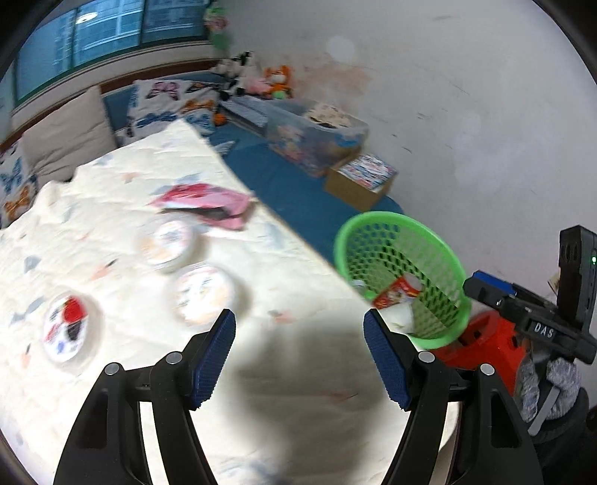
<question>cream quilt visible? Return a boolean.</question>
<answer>True</answer>
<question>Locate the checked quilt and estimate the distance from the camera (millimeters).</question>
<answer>I don't see the checked quilt anywhere in the frame.</answer>
